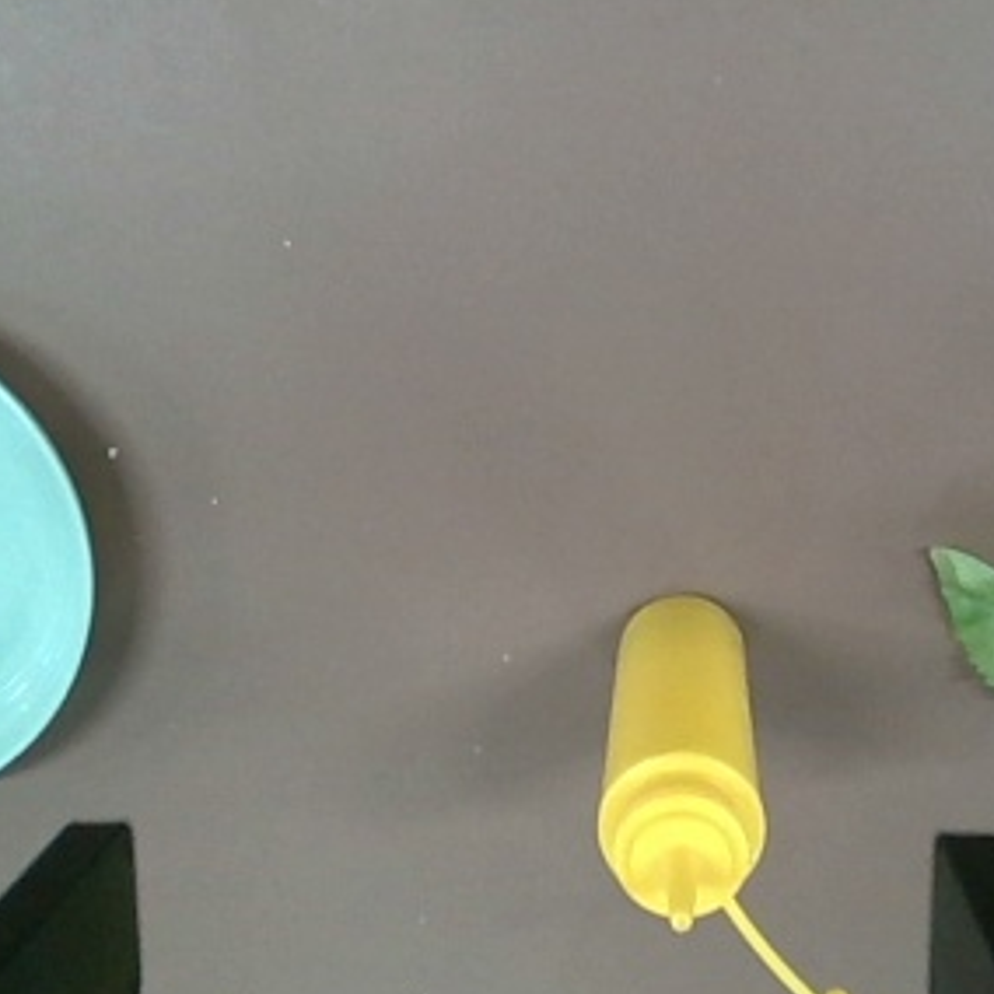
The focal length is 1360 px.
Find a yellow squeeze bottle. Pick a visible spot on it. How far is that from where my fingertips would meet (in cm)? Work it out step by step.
Where the fingertips would meet: pixel (545, 862), depth ~ 16.4 cm
Yellow squeeze bottle: pixel (684, 817), depth ~ 36.6 cm
Ahead = object depth - fingertip depth = 36.6 - 16.4 = 20.2 cm
Right of the fingertips ~ 2.4 cm
Down from the fingertips ~ 6.1 cm
Total distance = sqrt(ahead**2 + right**2 + down**2) = sqrt(20.2**2 + 2.4**2 + 6.1**2) = 21.2 cm
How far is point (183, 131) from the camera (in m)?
0.484
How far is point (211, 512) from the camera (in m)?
0.513
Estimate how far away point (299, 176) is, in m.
0.486
